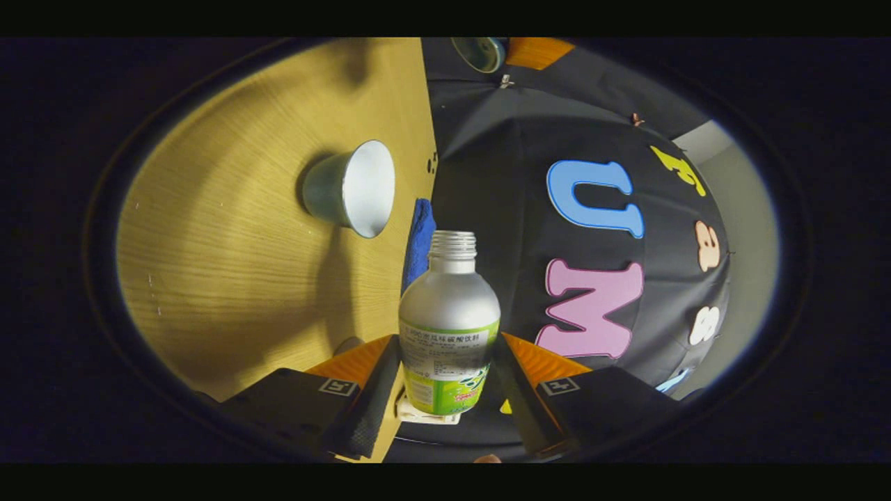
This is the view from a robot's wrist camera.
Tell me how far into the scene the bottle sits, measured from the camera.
About 10.9 cm.
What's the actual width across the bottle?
Around 5.9 cm, I'd say.
